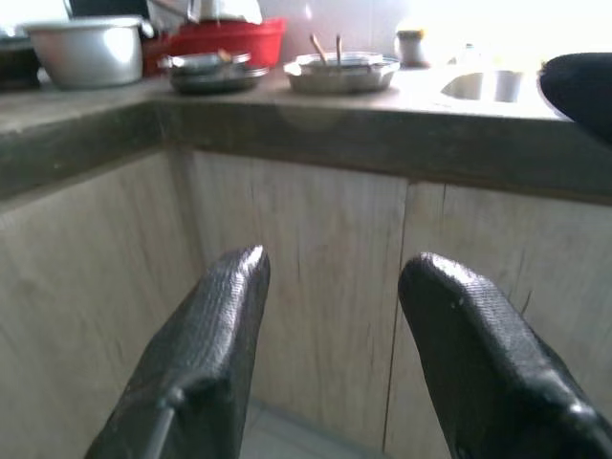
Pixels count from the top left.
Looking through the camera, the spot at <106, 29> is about 768mm away.
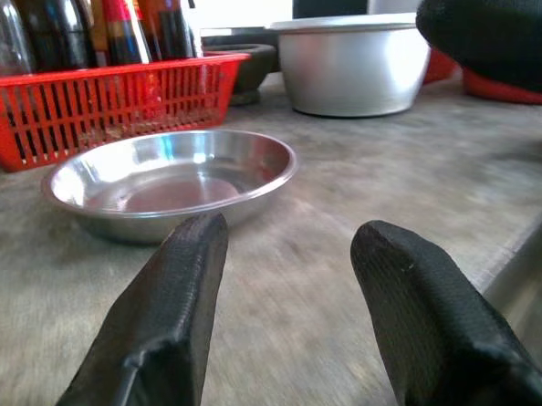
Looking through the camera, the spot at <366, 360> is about 139mm away.
